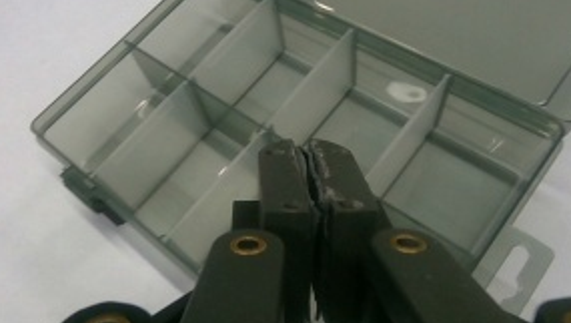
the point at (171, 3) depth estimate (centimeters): 23.2
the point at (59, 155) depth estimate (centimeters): 19.3
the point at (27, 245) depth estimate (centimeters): 22.0
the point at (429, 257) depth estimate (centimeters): 7.1
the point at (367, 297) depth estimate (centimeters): 7.8
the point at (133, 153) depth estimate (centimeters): 19.8
